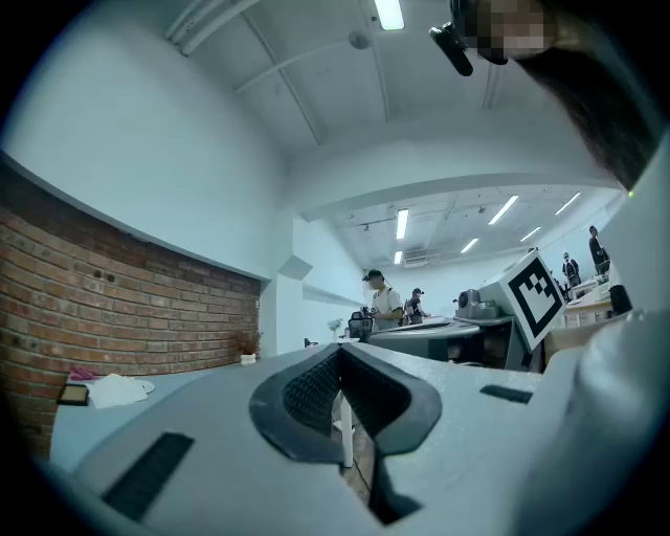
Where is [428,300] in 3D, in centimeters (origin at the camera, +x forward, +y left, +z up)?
(485.6, -311.3, -115.4)

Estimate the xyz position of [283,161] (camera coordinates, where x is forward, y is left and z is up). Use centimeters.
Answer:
(177.6, 69.2, 136.7)

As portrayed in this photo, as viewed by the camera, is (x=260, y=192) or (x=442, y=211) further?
(x=442, y=211)

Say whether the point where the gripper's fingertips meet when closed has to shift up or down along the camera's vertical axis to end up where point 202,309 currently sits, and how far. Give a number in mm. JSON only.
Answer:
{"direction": "down", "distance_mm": 215}

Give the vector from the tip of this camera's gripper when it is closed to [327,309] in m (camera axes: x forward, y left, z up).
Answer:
(2.748, 0.182, -0.732)

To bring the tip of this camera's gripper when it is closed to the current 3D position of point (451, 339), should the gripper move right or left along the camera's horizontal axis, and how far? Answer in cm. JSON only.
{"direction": "right", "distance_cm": 8.2}

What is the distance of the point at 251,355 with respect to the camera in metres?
0.925

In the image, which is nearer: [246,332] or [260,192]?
[246,332]

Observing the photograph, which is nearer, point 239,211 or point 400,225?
point 239,211

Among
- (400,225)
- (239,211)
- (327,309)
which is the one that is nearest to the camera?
(239,211)

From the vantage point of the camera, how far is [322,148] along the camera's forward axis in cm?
178.8

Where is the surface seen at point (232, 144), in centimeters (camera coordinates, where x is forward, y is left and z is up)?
(98.7, 86.7, 102.3)

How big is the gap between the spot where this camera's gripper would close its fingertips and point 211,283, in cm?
116.7

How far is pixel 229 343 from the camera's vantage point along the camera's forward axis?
934mm

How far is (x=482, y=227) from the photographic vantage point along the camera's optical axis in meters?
3.844

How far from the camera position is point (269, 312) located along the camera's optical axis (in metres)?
1.255

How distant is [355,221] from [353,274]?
154.5 cm

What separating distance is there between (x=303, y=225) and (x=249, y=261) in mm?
700

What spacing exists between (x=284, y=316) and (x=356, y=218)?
8.945 ft

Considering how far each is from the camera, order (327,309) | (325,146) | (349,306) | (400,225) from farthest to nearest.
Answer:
(349,306) → (400,225) → (327,309) → (325,146)

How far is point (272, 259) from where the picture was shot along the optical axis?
1.379 metres

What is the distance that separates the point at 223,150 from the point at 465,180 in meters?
2.123

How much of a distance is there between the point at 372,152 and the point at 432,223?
126.26 inches

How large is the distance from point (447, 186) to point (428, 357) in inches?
69.34

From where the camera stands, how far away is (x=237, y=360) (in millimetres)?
947

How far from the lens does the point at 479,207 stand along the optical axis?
3.050 meters

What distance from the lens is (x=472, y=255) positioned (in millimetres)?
4753
